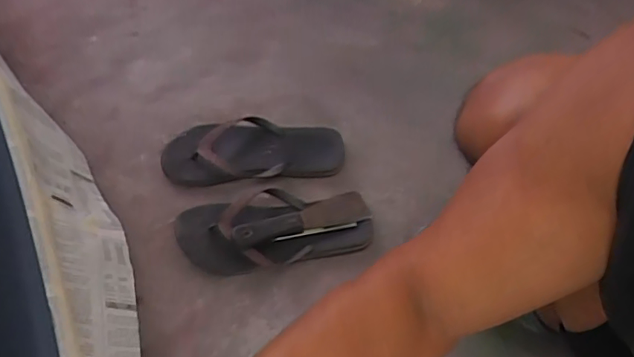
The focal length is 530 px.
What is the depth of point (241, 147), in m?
0.791
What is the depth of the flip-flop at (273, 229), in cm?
74.4
